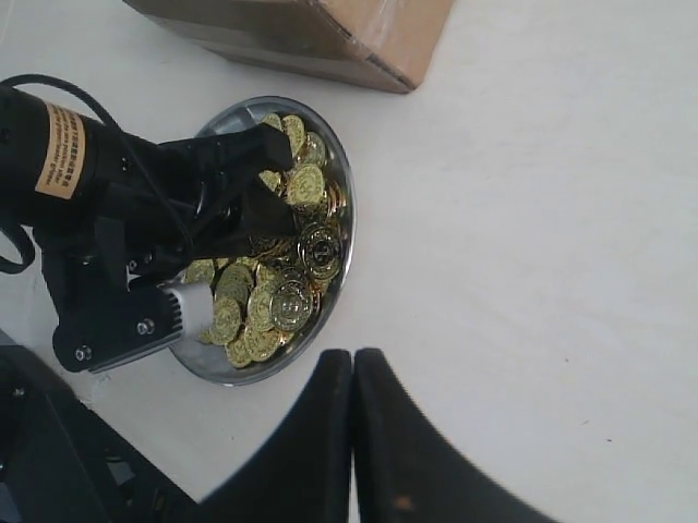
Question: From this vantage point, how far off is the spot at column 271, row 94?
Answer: Around 415 mm.

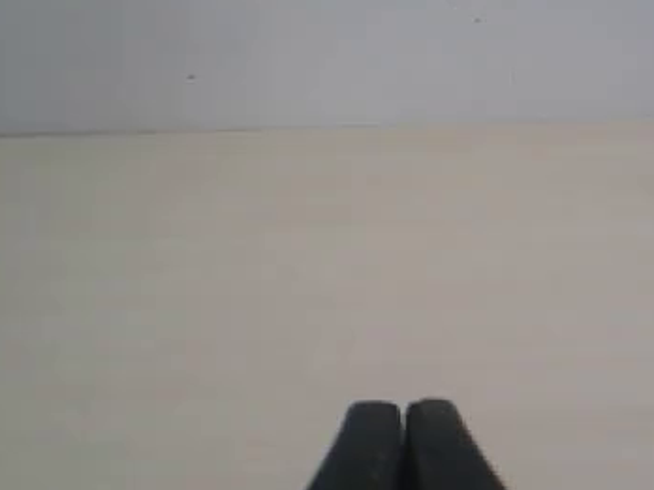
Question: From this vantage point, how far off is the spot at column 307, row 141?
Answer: Around 710 mm.

